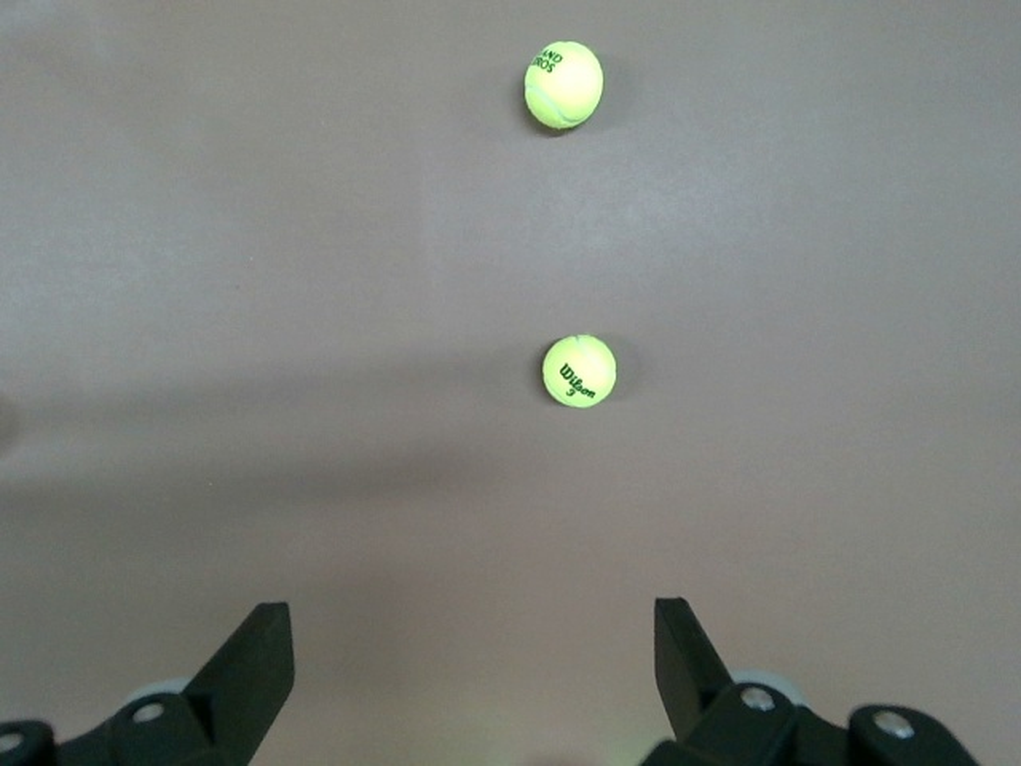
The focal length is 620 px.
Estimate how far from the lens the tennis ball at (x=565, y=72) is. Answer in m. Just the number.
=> 0.506
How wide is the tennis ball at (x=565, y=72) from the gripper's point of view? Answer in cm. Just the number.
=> 6.5
